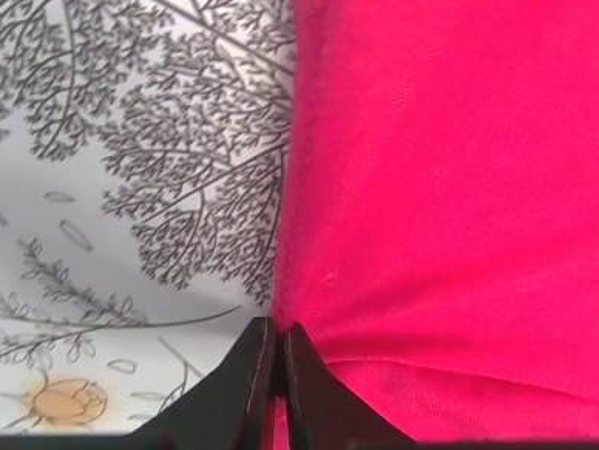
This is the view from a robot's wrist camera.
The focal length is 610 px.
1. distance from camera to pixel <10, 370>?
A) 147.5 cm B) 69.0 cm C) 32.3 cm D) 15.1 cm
D
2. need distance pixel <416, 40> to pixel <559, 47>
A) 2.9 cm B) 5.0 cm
A
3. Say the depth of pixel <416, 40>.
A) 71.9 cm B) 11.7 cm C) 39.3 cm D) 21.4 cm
B
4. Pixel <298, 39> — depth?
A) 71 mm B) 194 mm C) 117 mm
C
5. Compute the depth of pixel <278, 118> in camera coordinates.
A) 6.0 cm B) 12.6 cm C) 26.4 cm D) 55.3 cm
B
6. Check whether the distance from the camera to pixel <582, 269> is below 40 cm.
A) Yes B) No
A
